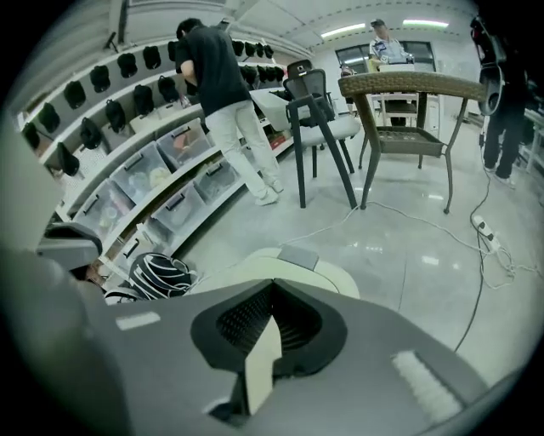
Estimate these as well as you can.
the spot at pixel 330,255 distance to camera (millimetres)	579
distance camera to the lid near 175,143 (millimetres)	805
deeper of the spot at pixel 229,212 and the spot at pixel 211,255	spot at pixel 229,212
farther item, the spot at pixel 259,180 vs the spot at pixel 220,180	spot at pixel 220,180
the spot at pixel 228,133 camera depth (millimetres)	767
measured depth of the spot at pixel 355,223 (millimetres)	631
